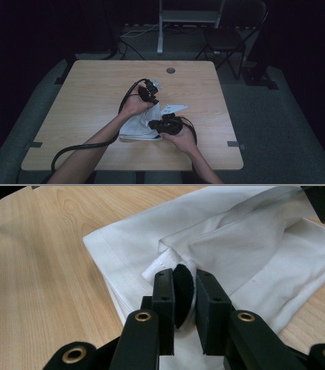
Relative to the camera, point (221, 194) sits at a depth of 22.9 cm.
In the comparison between point (102, 193) and point (0, 278), the closer to the camera is point (0, 278).
Comparing point (78, 259) with point (145, 186), the nearer to the camera is point (78, 259).
From the camera's viewpoint, the closer of point (1, 207) and point (207, 286) is point (207, 286).
